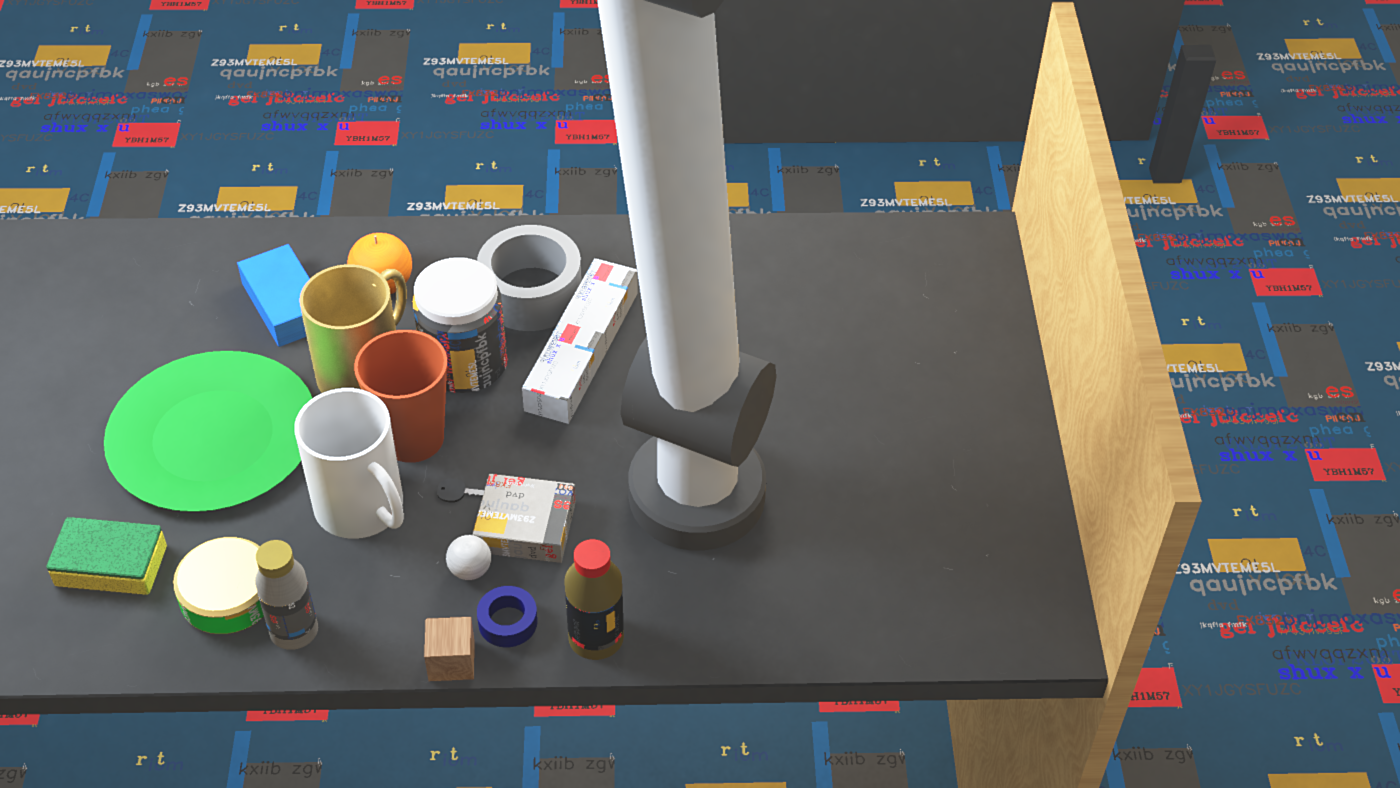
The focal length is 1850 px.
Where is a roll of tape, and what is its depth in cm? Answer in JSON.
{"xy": [507, 601], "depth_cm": 163.5}
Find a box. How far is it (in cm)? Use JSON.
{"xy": [580, 341], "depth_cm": 180.5}
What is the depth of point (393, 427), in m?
1.700
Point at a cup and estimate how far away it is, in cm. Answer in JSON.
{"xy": [407, 374], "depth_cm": 174.7}
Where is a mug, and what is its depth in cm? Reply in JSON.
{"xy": [356, 480], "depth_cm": 162.8}
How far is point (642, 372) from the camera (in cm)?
157.9
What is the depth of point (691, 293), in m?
1.423
